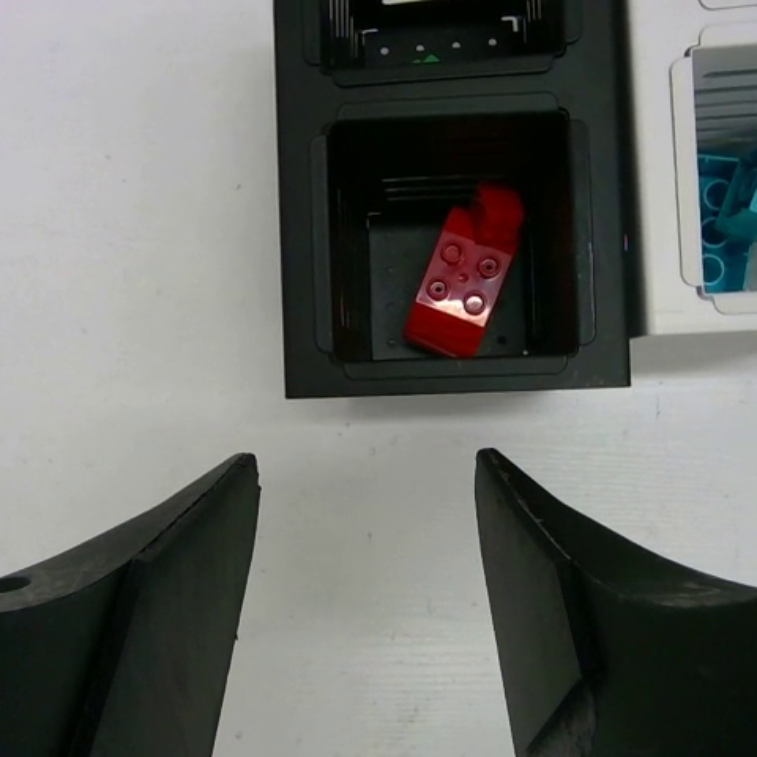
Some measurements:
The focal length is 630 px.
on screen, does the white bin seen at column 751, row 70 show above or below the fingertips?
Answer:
above
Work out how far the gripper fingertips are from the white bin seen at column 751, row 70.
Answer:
around 17.9cm
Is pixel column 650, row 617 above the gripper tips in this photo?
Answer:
no
